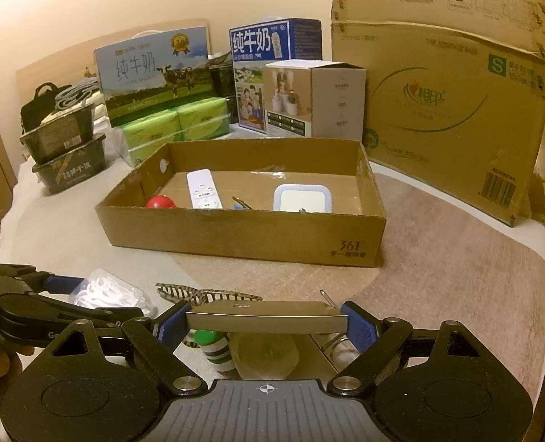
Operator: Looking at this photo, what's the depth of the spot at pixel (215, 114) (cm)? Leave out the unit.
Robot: 60.7
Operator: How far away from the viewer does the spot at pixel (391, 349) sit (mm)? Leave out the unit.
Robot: 69
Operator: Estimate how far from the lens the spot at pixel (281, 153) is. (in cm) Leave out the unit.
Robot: 43.1
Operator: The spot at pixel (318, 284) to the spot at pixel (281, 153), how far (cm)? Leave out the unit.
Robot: 24.4
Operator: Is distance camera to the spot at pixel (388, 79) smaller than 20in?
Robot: yep
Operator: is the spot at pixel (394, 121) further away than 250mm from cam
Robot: yep
